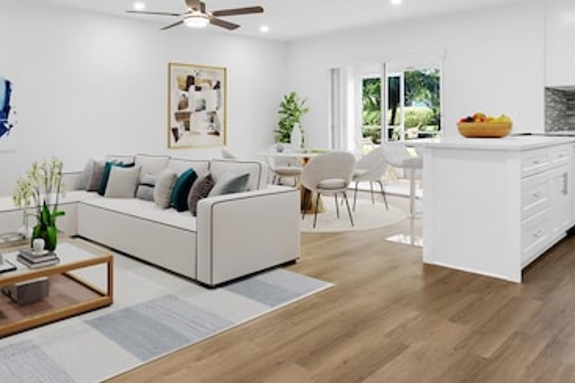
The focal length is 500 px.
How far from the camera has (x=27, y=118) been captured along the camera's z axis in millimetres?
5470

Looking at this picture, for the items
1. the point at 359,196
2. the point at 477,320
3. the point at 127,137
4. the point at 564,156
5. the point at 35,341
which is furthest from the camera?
the point at 359,196

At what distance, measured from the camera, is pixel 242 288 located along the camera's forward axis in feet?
11.8

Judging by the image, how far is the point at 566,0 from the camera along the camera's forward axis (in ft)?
20.1

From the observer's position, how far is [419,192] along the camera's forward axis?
8139mm

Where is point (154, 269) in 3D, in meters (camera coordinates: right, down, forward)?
(-1.08, 0.62, 3.96)

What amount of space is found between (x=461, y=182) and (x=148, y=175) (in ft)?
9.69

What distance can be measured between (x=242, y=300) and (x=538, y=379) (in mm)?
1678

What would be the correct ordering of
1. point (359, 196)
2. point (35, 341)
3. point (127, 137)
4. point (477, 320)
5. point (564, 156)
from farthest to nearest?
point (359, 196)
point (127, 137)
point (564, 156)
point (477, 320)
point (35, 341)

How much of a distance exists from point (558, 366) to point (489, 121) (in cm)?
217

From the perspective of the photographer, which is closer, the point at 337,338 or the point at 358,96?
the point at 337,338

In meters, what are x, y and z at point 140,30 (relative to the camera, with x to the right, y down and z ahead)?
(-2.04, -2.23, 6.58)

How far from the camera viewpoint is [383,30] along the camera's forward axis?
7.64 meters

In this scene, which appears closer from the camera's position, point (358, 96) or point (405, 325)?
point (405, 325)

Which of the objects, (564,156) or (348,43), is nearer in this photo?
(564,156)

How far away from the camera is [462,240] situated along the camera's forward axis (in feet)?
13.6

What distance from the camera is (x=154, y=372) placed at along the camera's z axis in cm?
240

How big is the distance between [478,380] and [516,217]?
66.6 inches

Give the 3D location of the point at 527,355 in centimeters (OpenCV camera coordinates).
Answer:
(119, 82, 276)

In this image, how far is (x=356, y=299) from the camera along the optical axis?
3.46 metres

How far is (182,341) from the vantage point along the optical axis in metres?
2.73

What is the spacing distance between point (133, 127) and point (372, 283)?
4.23 m

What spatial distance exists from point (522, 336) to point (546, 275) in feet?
4.40
